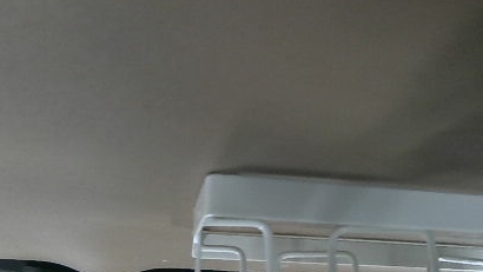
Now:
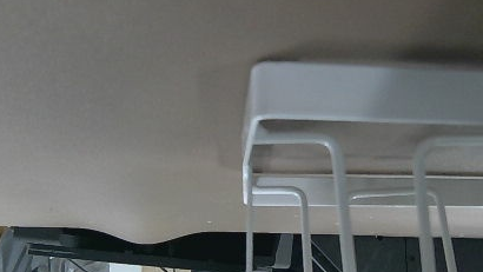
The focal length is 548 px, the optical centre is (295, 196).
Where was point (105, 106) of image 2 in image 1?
[70, 187]
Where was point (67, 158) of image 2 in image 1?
[36, 215]
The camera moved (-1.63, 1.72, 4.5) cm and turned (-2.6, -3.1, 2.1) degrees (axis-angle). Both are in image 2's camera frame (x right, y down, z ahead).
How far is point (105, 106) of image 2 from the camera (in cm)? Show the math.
Match in image 1: (70, 187)
Lens distortion: small
Without the rotation = (70, 187) rotated by (2.6, 3.1, -2.1) degrees = (103, 170)
Parallax in y = 170 - 106 = 64 px
Pixels from centre = 170 - 196 = -26 px
Depth = (focal length * move down - pixels from centre * move ahead) / parallax = (548 * 1.72 - (-26) * 4.5) / 64 = (942.56 - (-117)) / 64 = 1059.56 / 64 = 16.6 cm
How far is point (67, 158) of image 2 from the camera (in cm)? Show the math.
Match in image 1: (36, 215)
Lens distortion: small
Without the rotation = (36, 215) rotated by (2.6, 3.1, -2.1) degrees = (72, 199)
Parallax in y = 199 - 158 = 41 px
Pixels from centre = 199 - 196 = 3 px
Depth = (focal length * move down - pixels from centre * move ahead) / parallax = (548 * 1.72 - 3 * 4.5) / 41 = (942.56 - 13.5) / 41 = 929.06 / 41 = 22.7 cm
